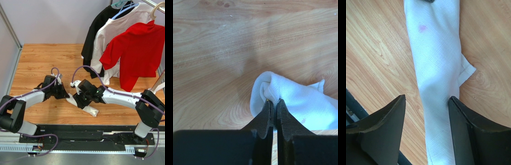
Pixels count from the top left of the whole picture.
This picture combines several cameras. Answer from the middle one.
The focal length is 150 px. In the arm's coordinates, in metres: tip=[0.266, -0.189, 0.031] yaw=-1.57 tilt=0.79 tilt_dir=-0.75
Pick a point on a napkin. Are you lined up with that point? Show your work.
Napkin: at (306, 104)
Where the gripper would land, going straight down: (263, 94)
Gap right in the image ≈ 0.039 m
Gap up in the image ≈ -0.011 m
Image right, in the arm's axes = (cos(yaw), sin(yaw)) = (cos(-1.57), sin(-1.57)) = (0.001, -1.000)
Image up, in the arm's axes = (-sin(yaw), cos(yaw)) = (1.000, 0.001)
Move = gap right × image right + gap up × image up = 0.039 × (0.001, -1.000) + (-0.011) × (1.000, 0.001) = (-0.011, -0.039) m
Target = tip + move = (0.266, -0.189) + (-0.011, -0.039) = (0.255, -0.228) m
Length of the move = √((-0.011)² + (-0.039)²) = 0.041 m
Lined up (within 0.02 m)? 0.041 ≥ 0.02, so no
